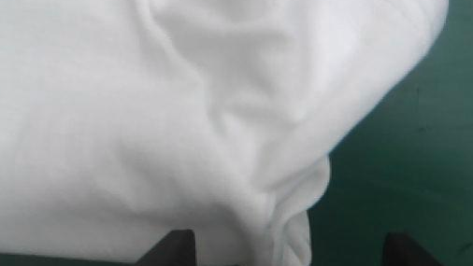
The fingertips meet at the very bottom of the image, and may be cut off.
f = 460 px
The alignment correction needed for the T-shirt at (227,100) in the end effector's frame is 16 mm to the left and 41 mm up.
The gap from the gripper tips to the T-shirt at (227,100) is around 47 mm.
